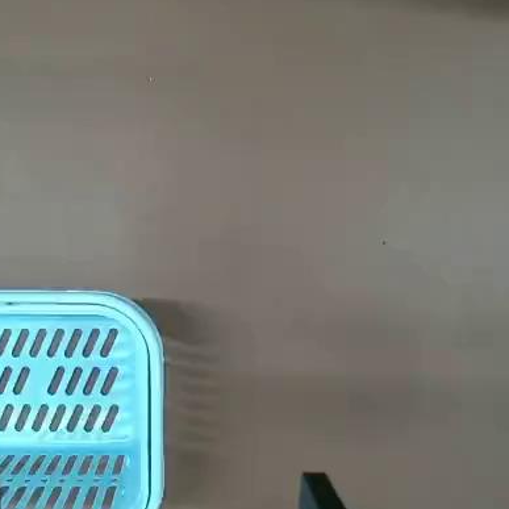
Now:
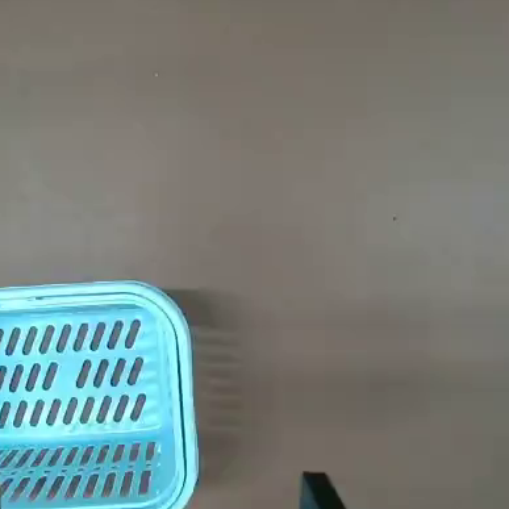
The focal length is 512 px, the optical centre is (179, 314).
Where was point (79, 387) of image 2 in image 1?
[51, 393]
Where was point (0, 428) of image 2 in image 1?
out of view
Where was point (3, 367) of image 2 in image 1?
out of view
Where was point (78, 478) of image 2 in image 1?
[41, 489]
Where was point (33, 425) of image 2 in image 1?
[1, 430]
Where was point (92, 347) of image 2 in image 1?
[67, 354]
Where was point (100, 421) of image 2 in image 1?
[70, 430]
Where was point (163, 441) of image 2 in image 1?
[132, 455]
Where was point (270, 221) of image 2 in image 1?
[256, 236]
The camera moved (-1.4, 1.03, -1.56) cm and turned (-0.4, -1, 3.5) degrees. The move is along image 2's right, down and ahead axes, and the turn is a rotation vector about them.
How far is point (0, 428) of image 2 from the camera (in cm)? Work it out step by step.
Same point in image 1: out of view, so can't triangulate
Depth ≈ 65.9 cm
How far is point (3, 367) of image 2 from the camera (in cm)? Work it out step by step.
Same point in image 1: out of view, so can't triangulate
Depth ≈ 65.0 cm
